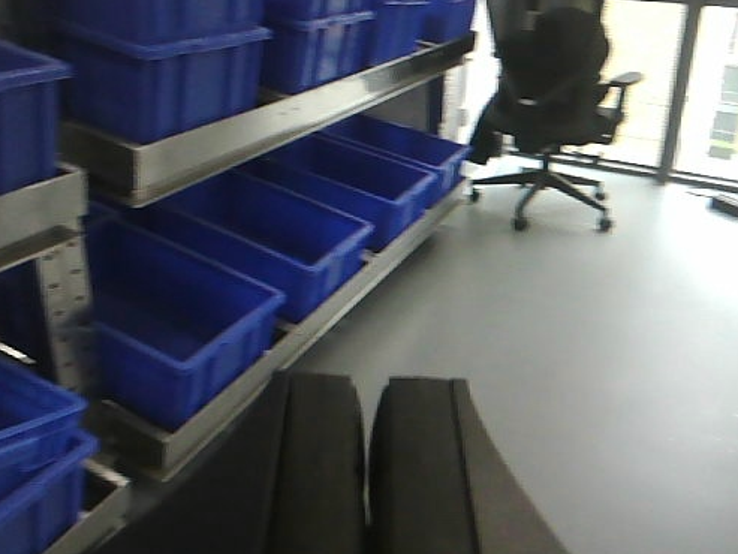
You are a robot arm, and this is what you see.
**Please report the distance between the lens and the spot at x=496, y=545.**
I'd estimate 0.08 m.

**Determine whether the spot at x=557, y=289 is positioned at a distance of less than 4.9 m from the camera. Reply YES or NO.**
YES

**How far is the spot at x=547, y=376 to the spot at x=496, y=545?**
Looks like 2.11 m.

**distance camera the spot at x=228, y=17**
It's about 1.28 m away.

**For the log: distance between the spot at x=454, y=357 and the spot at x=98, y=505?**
I'd say 1.24 m.

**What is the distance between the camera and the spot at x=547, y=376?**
About 2.12 m.

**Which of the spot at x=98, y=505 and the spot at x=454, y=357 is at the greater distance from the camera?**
I'd go with the spot at x=454, y=357.

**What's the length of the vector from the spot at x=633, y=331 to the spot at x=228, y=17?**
Looks like 1.66 m.

